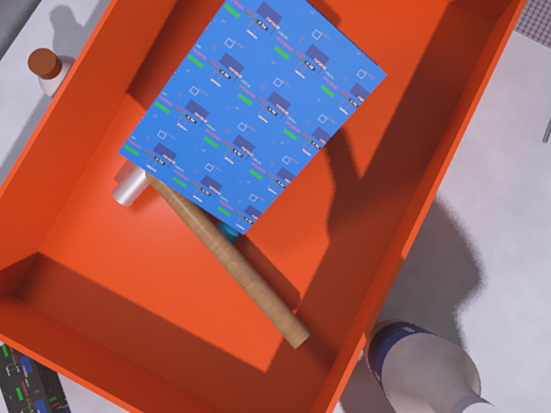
Let me know whether the hammer at <219, 251> is farther from the camera than 30 centimetres.
Answer: Yes
What's the camera depth reading for the surface at <269, 382>? A rough figure will do. Say it as you would aloud.
Answer: Fifty-eight centimetres
Does the camera see the surface at <147, 278> from a shorter distance than the surface at <36, 71>?
Answer: No
Depth estimate for the surface at <220, 317>, please. A rough figure will do. Say it as you would aloud.
Answer: Fifty-nine centimetres
Does the surface at <389, 36> sit beyond the 40 centimetres mark from the camera?
Answer: Yes
